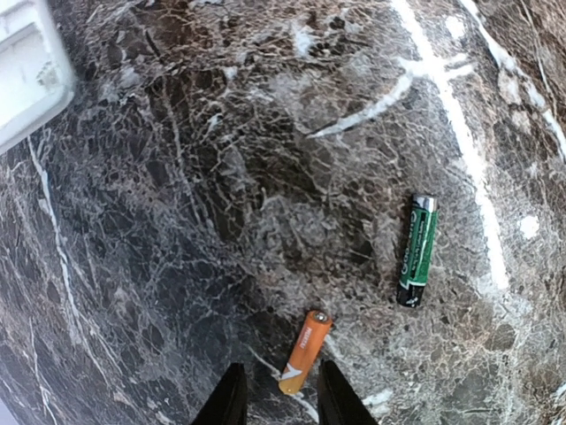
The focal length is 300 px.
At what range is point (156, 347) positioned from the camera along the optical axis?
0.145 metres

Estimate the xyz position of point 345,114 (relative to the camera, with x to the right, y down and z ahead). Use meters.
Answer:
(0.025, -0.036, 0.105)

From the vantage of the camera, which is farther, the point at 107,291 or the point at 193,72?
the point at 107,291

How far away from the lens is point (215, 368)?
0.139 meters

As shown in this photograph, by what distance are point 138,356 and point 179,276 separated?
6.7 centimetres

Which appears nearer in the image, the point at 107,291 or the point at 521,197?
the point at 521,197

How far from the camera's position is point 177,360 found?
0.471 ft

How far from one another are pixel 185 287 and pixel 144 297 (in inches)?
1.06

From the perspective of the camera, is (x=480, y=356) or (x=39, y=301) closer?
(x=480, y=356)

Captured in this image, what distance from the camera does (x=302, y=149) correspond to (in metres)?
0.111

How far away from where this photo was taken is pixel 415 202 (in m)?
0.099

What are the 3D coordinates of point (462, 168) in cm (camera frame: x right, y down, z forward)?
(7.0, -1.7, 9.9)

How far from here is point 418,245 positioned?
0.323 feet

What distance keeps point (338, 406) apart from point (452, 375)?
9.0 centimetres

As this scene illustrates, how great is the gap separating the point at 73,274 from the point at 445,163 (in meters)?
0.197

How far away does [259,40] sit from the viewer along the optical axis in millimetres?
106

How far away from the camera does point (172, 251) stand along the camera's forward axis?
13.1 centimetres
